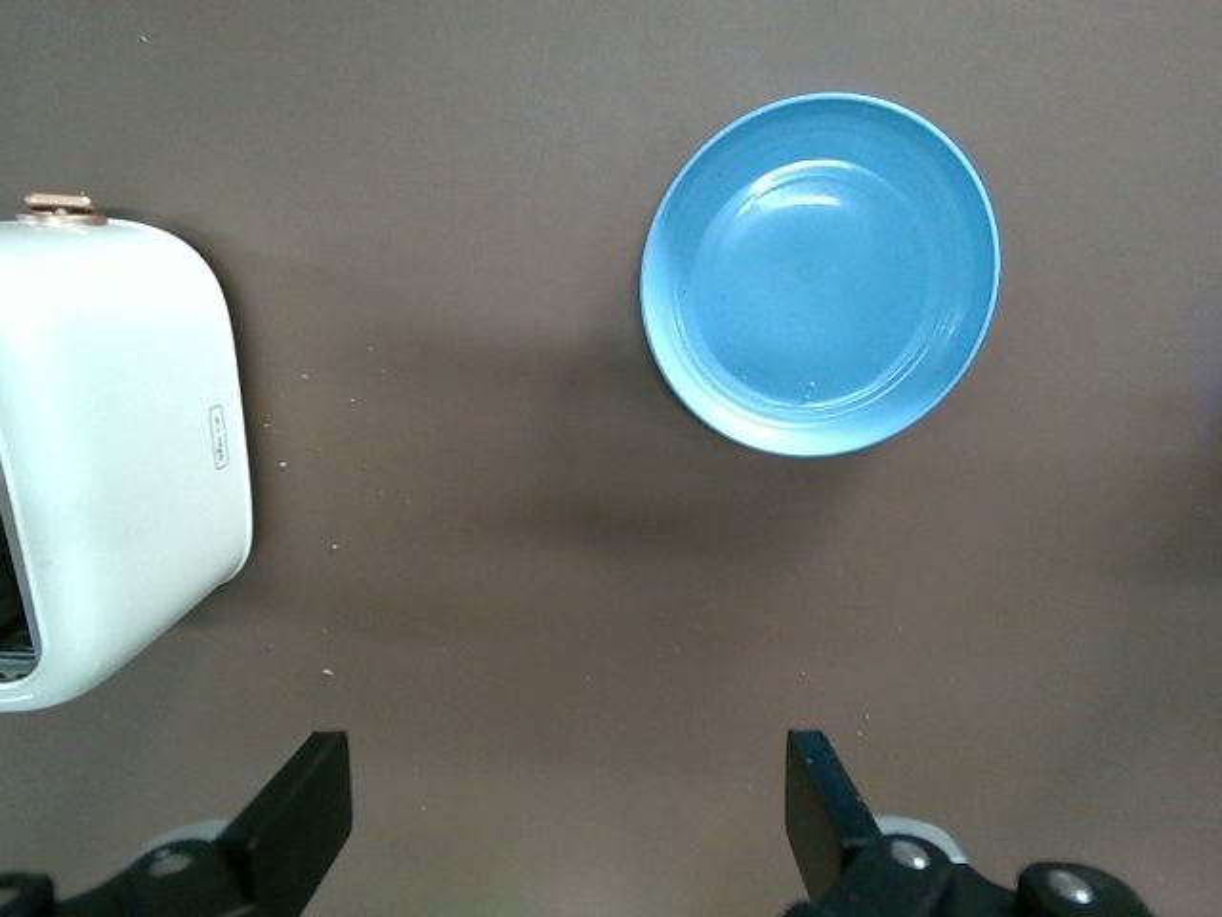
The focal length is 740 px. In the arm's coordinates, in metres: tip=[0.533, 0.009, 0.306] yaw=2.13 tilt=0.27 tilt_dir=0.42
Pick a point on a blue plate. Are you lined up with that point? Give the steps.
Blue plate: pixel (821, 272)
Spot straight below the gripper: (618, 388)
Gap right in the picture: about 0.119 m
Gap up in the picture: about 0.068 m
Picture right, in the arm's axes = (cos(yaw), sin(yaw)) = (cos(2.13), sin(2.13)) = (-0.531, 0.848)
Picture up, in the arm's axes = (-sin(yaw), cos(yaw)) = (-0.848, -0.531)
Move = gap right * picture right + gap up * picture up = 0.119 * (-0.531, 0.848) + 0.068 * (-0.848, -0.531) = (-0.121, 0.065) m
Target = tip + move = (0.533, 0.009) + (-0.121, 0.065) = (0.412, 0.074) m
Length of the move = sqrt((-0.121)^2 + 0.065^2) = 0.137 m
Lined up (within 0.02 m)? 0.137 >= 0.02, so no
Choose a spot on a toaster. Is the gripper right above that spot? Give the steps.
Toaster: pixel (125, 469)
Spot straight below the gripper: (618, 388)
Gap right in the picture: about -0.235 m
Gap up in the picture: about -0.004 m
Picture right, in the arm's axes = (cos(yaw), sin(yaw)) = (cos(2.13), sin(2.13)) = (-0.531, 0.848)
Picture up, in the arm's axes = (-sin(yaw), cos(yaw)) = (-0.848, -0.531)
Move = gap right * picture right + gap up * picture up = -0.235 * (-0.531, 0.848) + (-0.004) * (-0.848, -0.531) = (0.128, -0.197) m
Target = tip + move = (0.533, 0.009) + (0.128, -0.197) = (0.661, -0.188) m
Length of the move = sqrt(0.128^2 + (-0.197)^2) = 0.235 m
Lined up (within 0.02 m)? 0.235 >= 0.02, so no
